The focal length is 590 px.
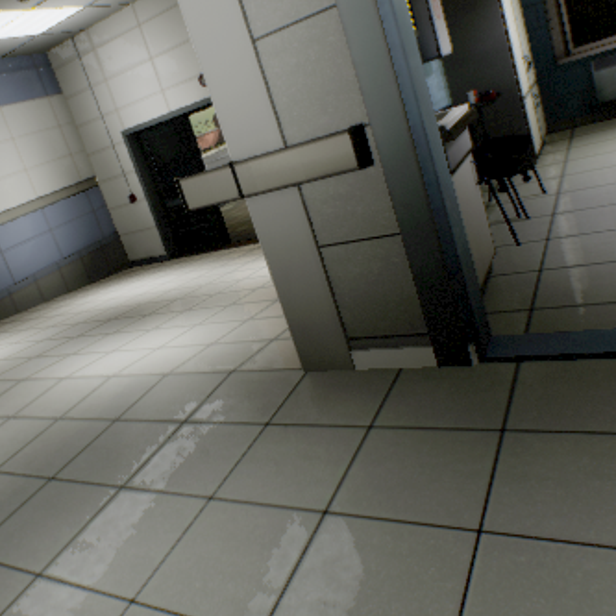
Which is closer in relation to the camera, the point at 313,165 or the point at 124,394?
the point at 313,165

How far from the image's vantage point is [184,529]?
2.23 m

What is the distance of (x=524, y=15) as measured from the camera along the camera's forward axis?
646cm

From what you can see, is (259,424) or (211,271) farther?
(211,271)

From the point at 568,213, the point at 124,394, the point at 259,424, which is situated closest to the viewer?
the point at 259,424

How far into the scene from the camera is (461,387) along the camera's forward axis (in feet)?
8.68

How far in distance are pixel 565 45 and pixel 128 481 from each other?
249 inches

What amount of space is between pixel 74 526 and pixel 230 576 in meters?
0.85

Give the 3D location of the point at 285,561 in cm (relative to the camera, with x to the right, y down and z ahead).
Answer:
(-9, 80, 197)

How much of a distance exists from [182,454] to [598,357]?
178 centimetres

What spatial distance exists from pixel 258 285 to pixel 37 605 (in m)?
3.91

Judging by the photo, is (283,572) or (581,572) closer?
(581,572)

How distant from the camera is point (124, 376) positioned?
3.81 m

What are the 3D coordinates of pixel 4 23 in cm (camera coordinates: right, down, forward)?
(-369, -348, 645)

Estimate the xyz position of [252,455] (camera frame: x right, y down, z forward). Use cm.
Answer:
(-26, 62, 257)

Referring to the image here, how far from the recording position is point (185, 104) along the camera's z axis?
8.39 metres

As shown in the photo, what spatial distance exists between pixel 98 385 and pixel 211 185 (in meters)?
1.72

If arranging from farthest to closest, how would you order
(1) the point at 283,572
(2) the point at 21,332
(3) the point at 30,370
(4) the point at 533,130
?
(2) the point at 21,332 > (4) the point at 533,130 > (3) the point at 30,370 > (1) the point at 283,572

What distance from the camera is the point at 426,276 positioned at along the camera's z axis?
267 cm

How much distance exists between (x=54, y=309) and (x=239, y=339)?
4.57 meters

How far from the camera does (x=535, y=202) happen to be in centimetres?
472

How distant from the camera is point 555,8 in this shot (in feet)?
21.0

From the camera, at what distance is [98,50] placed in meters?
8.53
